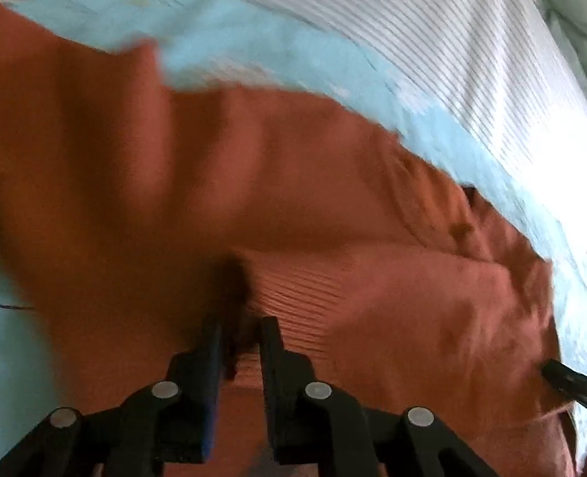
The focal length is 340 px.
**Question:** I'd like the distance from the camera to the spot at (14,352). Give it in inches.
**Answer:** 3.6

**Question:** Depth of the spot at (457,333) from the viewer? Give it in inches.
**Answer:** 8.9

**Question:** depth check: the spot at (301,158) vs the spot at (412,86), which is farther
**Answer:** spot at (412,86)

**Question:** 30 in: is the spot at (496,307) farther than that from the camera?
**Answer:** No.

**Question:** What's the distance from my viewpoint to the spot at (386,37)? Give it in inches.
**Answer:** 14.1

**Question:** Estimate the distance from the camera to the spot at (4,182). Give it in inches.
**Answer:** 4.1

